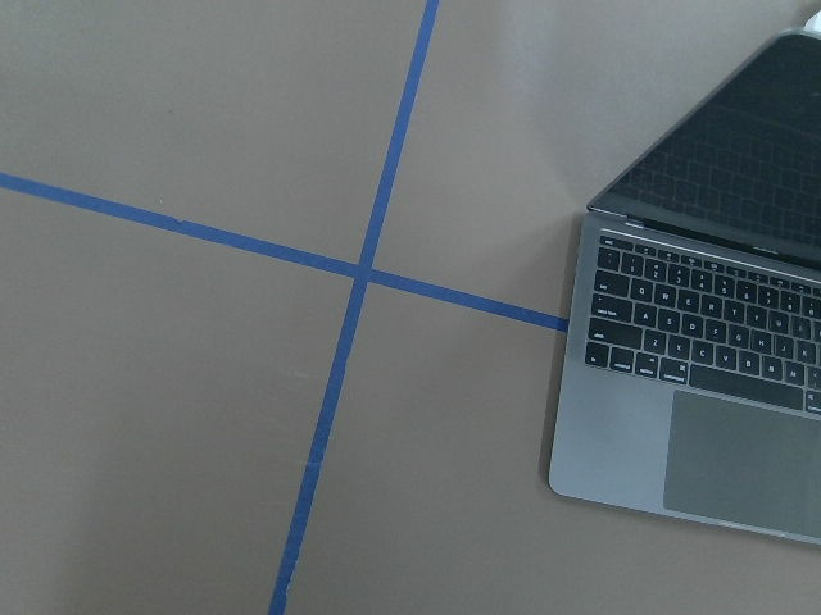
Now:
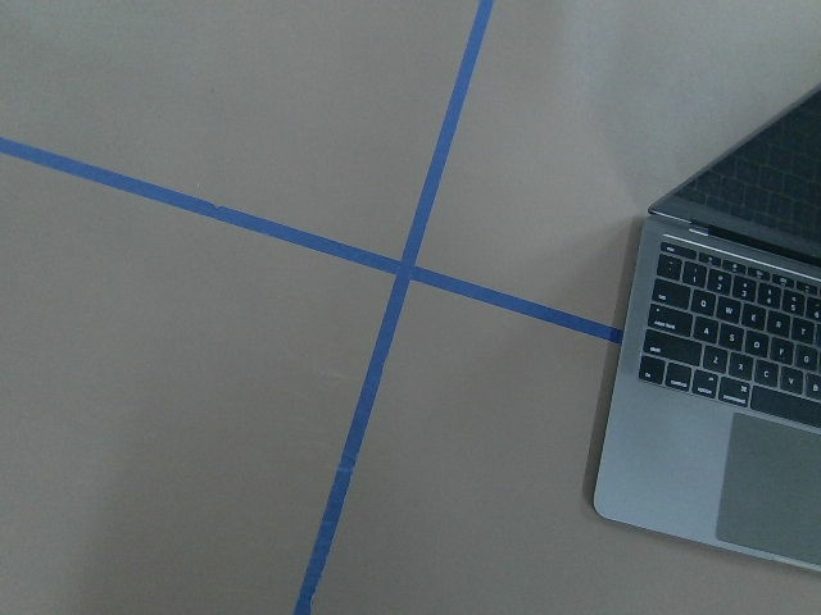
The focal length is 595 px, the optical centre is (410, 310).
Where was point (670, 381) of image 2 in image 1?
[614, 364]
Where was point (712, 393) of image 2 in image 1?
[654, 374]
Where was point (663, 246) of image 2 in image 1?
[602, 240]
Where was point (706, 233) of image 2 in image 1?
[641, 226]
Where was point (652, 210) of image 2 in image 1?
[590, 207]
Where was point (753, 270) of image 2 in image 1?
[686, 258]
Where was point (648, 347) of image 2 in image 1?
[592, 334]
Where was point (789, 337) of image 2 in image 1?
[722, 318]
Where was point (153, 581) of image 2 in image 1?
[133, 580]
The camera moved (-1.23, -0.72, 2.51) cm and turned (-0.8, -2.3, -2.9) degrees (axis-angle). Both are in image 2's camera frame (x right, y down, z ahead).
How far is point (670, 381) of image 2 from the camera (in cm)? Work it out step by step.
Match in image 1: (614, 364)
Lens distortion: small
Corrected for the turn = (614, 364) rotated by (0.8, 2.3, 2.9) degrees = (638, 367)
Shift in x = 638 − 670 = -32 px
Pixels from centre = 638 − 410 = 228 px
Depth = (focal length × move right − pixels from centre × move ahead) / shift = (595 × (-1.23) − 228 × 2.51) / (-32) = (-731.85 − 572.28) / (-32) = -1304.13 / (-32) = 40.8 cm
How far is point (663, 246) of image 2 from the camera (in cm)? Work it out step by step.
Match in image 1: (602, 240)
Lens distortion: small
Corrected for the turn = (602, 240) rotated by (0.8, 2.3, 2.9) degrees = (633, 241)
Shift in x = 633 − 663 = -30 px
Pixels from centre = 633 − 410 = 223 px
Depth = (focal length × move right − pixels from centre × move ahead) / shift = (595 × (-1.23) − 223 × 2.51) / (-30) = (-731.85 − 559.73) / (-30) = -1291.58 / (-30) = 43.1 cm
